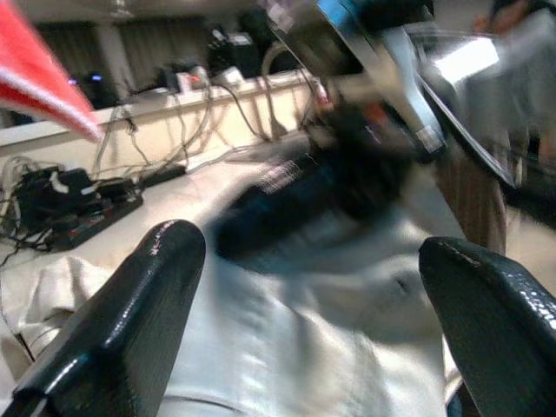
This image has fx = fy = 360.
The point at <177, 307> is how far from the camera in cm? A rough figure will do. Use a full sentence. The point at <177, 307> is at a depth of 8 centimetres.
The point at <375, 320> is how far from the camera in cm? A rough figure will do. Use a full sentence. The point at <375, 320> is at a depth of 17 centimetres.
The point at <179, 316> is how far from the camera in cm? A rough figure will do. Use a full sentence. The point at <179, 316> is at a depth of 8 centimetres.
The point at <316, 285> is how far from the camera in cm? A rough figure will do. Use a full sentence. The point at <316, 285> is at a depth of 17 centimetres.
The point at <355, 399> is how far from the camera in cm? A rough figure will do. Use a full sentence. The point at <355, 399> is at a depth of 14 centimetres.
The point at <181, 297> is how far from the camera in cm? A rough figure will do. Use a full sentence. The point at <181, 297> is at a depth of 8 centimetres.
